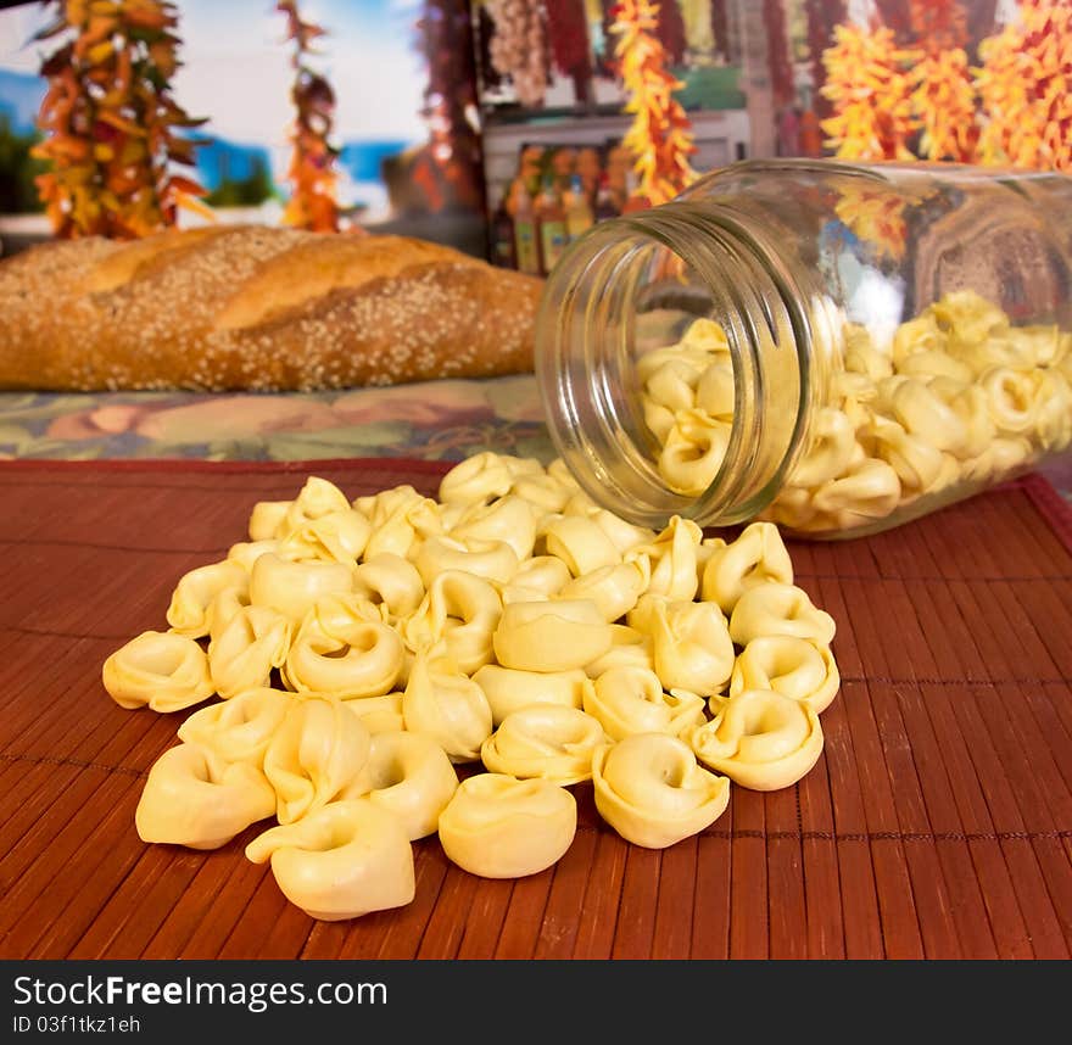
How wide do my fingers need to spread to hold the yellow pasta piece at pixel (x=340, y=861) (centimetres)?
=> 2.2 cm
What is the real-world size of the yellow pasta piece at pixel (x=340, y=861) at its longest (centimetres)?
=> 3.0 cm
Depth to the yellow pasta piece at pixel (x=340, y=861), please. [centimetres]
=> 34.3 cm
